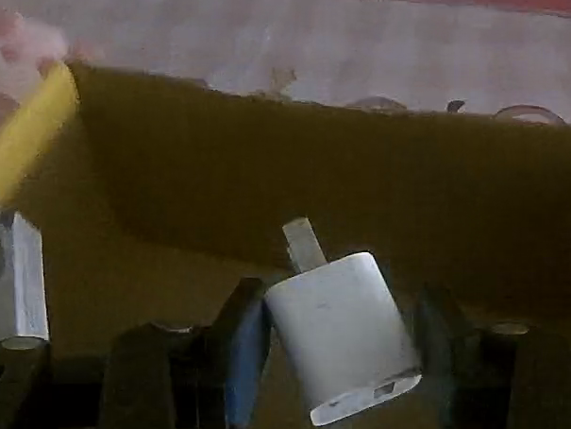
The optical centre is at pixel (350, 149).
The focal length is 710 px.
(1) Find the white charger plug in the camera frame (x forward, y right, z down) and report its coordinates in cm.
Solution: (13.1, 0.2, 3.8)
